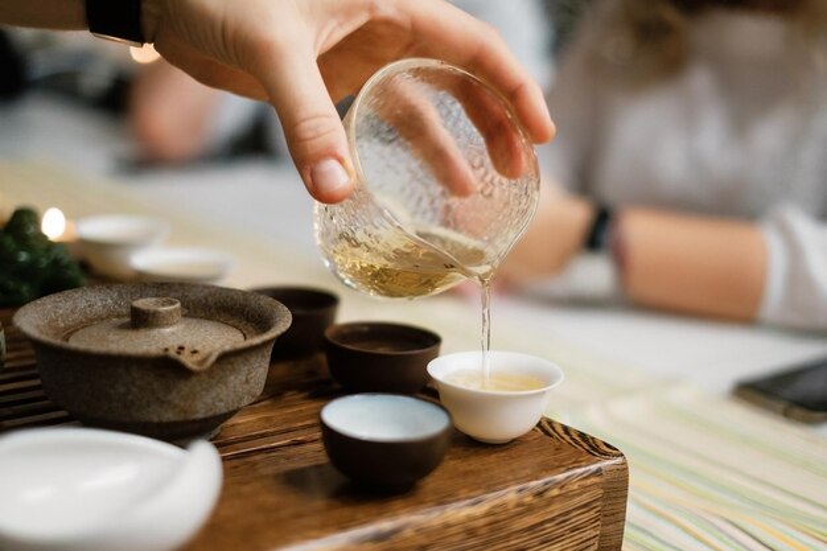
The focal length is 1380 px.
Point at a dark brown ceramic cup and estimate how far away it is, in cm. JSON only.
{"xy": [385, 439], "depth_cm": 52.7}
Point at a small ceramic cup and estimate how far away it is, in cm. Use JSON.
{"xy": [496, 397], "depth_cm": 57.4}
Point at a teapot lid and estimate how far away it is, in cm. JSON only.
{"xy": [157, 332], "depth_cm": 56.4}
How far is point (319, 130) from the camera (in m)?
0.575
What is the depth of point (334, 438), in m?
0.533
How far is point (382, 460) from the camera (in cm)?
52.4
